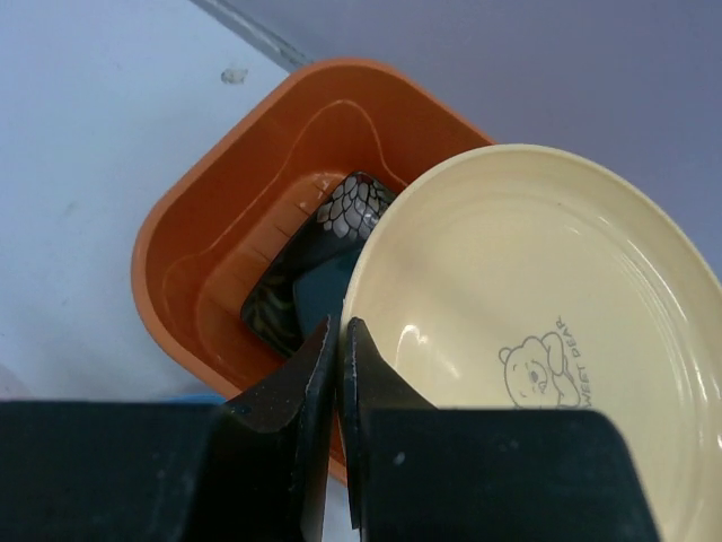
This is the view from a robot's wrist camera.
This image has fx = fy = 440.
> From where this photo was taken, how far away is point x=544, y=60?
0.39m
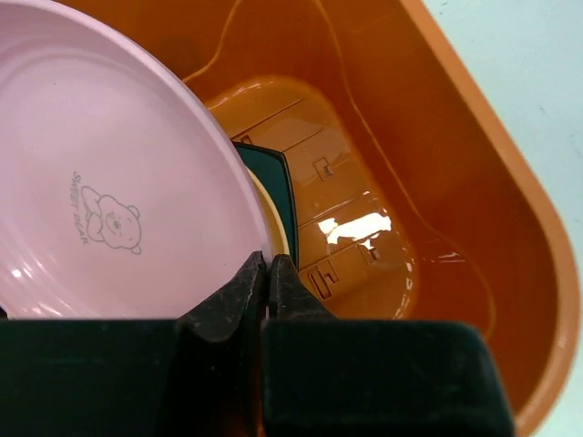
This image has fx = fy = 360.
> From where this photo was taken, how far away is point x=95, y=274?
0.18m
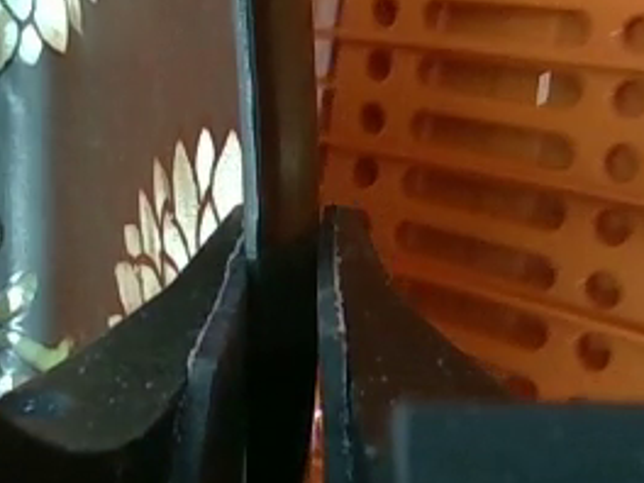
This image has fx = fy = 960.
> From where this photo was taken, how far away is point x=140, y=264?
0.20m
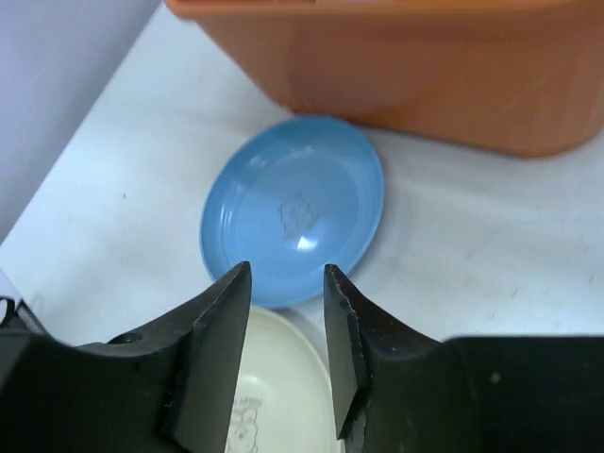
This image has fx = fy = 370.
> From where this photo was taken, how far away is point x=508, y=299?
0.26m
